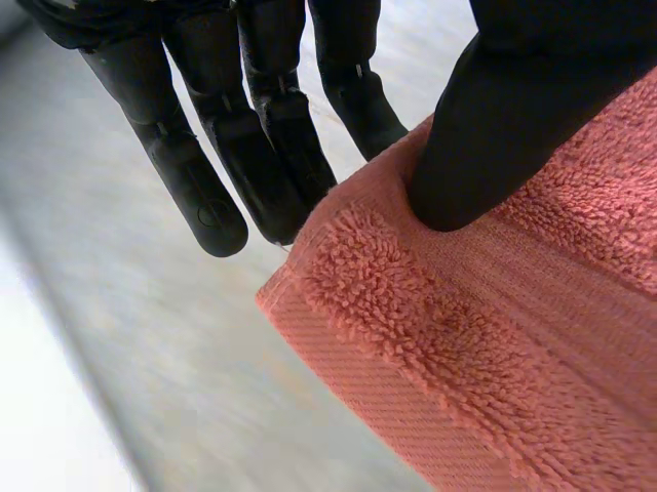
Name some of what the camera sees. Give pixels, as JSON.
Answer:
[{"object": "towel", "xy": [441, 349]}]

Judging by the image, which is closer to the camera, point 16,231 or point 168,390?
point 168,390

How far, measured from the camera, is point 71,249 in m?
0.722

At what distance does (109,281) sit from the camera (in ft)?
2.192

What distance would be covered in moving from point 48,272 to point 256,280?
16.15 inches

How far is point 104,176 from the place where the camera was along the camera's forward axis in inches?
30.76

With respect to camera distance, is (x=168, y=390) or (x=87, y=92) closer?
(x=168, y=390)

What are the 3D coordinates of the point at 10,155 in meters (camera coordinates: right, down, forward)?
(-0.713, -0.211, 0.894)

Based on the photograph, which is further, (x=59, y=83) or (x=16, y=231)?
(x=59, y=83)

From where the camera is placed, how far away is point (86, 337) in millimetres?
636

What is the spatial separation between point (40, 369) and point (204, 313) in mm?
288

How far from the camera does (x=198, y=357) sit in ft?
1.858

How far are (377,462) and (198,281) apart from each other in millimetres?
361

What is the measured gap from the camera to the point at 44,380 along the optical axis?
0.617 meters

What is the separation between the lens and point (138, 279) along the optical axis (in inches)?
25.78

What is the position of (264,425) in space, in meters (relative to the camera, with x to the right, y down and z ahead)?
(-0.081, 0.220, 0.500)

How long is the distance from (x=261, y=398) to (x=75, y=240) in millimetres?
480

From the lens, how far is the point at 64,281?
2.280 feet
